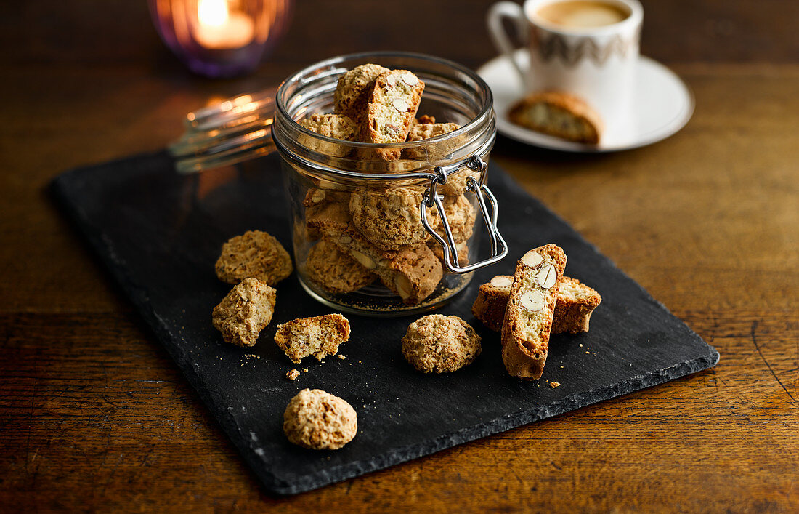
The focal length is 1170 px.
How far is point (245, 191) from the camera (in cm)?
63.9
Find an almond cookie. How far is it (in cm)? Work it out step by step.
Position in the image: (386, 264)
Edge pixels: (314, 214), (434, 288)
Size in the image = √((434 - 314)² + (288 - 214)²) = 141 px
True size ≈ 6.3 cm
Distance = focal length × true size / size in the image = 1170 × 6.3 / 141 = 52.3 cm
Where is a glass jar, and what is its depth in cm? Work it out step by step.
Position in the image: (390, 201)
Edge pixels: (388, 54), (390, 313)
Size in the image = √((390 - 388)² + (313 - 54)²) = 259 px
True size ≈ 11.6 cm
Distance = focal length × true size / size in the image = 1170 × 11.6 / 259 = 52.4 cm
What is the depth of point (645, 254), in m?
0.60
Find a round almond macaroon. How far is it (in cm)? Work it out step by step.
Position in the image: (440, 344)
Edge pixels: (402, 344), (479, 343)
Size in the image = √((479 - 402)² + (344 - 343)²) = 77 px
True size ≈ 3.4 cm
Distance = focal length × true size / size in the image = 1170 × 3.4 / 77 = 51.7 cm
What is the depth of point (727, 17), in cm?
88.8
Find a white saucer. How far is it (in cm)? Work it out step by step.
Position in the image: (648, 107)
Edge pixels: (495, 102), (693, 111)
Size in the image = √((693 - 495)² + (111 - 102)²) = 198 px
True size ≈ 12.2 cm
Distance = focal length × true size / size in the image = 1170 × 12.2 / 198 = 72.1 cm
